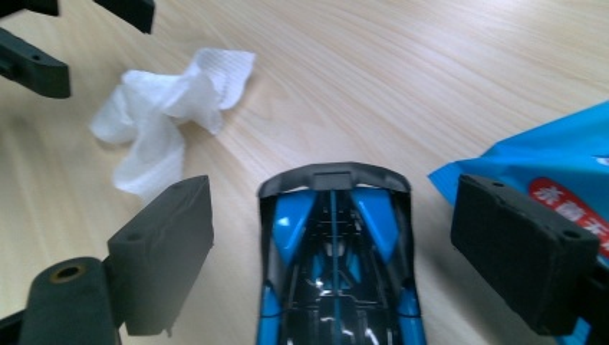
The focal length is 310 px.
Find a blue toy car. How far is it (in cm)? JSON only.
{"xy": [339, 298], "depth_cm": 11.3}
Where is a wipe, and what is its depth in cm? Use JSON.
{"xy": [157, 101], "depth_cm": 17.7}
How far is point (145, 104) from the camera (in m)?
0.182
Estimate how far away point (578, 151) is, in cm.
10.7
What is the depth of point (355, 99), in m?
0.216
